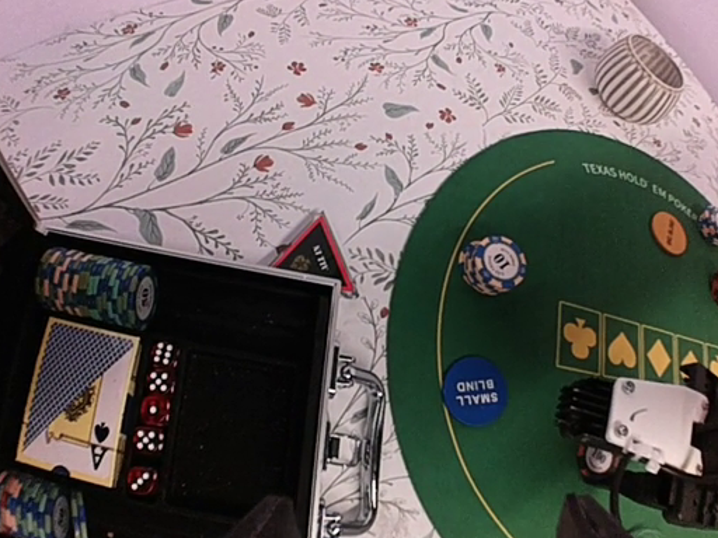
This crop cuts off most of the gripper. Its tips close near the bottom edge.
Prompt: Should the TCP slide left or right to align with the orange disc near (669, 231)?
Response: Right.

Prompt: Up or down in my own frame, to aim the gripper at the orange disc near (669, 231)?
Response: Down.

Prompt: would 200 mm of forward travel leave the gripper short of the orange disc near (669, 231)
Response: Yes.

